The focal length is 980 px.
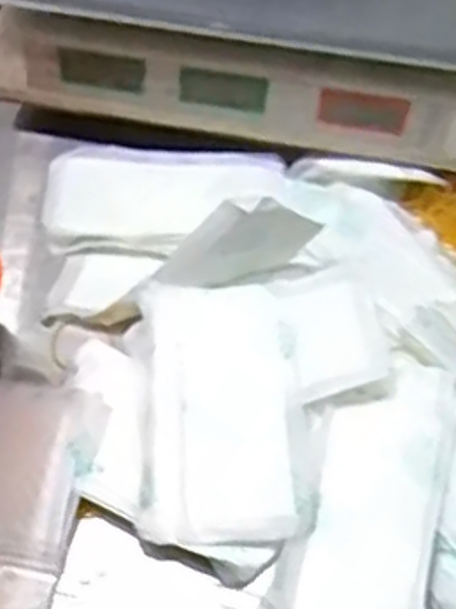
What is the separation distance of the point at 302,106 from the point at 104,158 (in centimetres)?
14.6

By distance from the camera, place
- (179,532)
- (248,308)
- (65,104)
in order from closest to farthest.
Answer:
(179,532), (248,308), (65,104)

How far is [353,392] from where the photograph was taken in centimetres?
58.3

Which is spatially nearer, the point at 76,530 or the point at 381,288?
the point at 76,530

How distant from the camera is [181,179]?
68.7cm

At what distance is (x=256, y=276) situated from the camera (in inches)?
24.63

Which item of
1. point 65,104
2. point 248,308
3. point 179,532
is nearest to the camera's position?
point 179,532

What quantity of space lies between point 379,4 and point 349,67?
0.165ft

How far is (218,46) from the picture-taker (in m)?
0.63

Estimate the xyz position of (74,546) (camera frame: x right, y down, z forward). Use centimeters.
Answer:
(-9.0, 14.2, 56.5)

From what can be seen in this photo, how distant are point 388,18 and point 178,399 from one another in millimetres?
280

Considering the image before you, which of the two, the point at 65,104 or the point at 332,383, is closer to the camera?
the point at 332,383

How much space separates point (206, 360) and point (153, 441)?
58 millimetres

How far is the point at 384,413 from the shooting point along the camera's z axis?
572mm

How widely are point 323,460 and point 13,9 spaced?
34.8cm

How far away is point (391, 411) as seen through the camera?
1.876 ft

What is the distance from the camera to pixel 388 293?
638mm

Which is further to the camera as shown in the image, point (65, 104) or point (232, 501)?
point (65, 104)

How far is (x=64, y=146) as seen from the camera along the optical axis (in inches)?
28.02

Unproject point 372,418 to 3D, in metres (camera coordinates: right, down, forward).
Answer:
(0.084, 0.067, 0.572)

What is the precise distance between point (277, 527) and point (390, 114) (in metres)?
0.28

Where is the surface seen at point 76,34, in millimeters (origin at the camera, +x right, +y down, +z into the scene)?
(-98, -174, 643)

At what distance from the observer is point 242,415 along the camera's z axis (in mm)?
565
